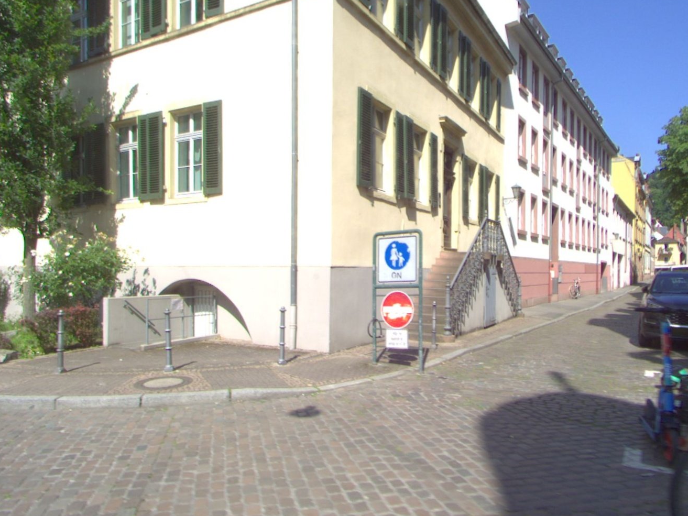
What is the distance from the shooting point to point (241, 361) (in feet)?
27.2

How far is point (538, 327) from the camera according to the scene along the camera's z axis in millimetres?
14827

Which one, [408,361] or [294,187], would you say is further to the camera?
[294,187]

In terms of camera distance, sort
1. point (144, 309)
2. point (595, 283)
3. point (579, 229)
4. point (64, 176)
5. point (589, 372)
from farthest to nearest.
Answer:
1. point (595, 283)
2. point (579, 229)
3. point (64, 176)
4. point (144, 309)
5. point (589, 372)

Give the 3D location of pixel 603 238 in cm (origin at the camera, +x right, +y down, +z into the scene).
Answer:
(2023, -147, 3924)

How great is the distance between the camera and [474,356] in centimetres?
962

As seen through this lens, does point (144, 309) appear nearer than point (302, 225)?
No

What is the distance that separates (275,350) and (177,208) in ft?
13.8

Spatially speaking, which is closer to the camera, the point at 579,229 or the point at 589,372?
the point at 589,372

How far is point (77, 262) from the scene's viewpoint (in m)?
10.3

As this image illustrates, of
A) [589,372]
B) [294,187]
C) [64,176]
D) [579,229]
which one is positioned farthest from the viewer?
[579,229]

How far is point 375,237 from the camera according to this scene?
10.7 metres

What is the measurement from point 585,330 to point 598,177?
26395 mm

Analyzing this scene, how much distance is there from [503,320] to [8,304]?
1450 cm

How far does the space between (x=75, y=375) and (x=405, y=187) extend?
749cm

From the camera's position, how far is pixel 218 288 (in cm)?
1135

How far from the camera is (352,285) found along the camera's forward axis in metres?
9.88

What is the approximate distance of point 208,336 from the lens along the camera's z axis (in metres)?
11.0

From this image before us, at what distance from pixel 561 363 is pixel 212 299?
7.45 metres

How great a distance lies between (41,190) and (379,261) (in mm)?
7603

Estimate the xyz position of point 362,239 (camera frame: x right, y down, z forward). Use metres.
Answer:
(0.39, -0.35, 10.23)

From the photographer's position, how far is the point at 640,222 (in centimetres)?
6743

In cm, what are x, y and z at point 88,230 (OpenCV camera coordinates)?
(-632, -66, 1313)
